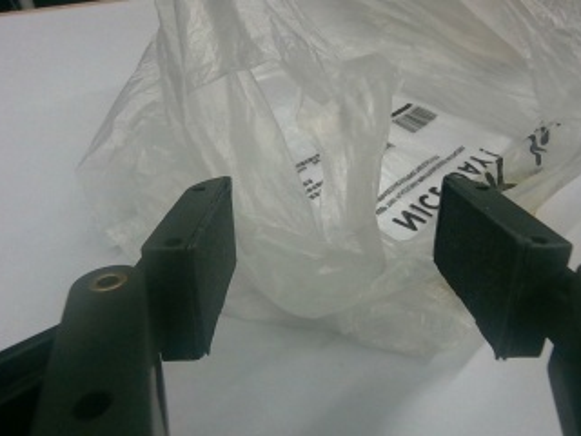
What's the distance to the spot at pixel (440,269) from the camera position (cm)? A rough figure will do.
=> 11 cm.
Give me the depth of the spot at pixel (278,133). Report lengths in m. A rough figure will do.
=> 0.16 m.
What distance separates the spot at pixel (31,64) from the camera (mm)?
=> 306 mm.
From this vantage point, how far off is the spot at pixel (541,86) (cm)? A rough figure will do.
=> 22 cm.
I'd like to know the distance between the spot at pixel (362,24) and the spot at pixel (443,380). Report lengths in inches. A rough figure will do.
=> 11 in.
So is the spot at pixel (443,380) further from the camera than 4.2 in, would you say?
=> Yep.
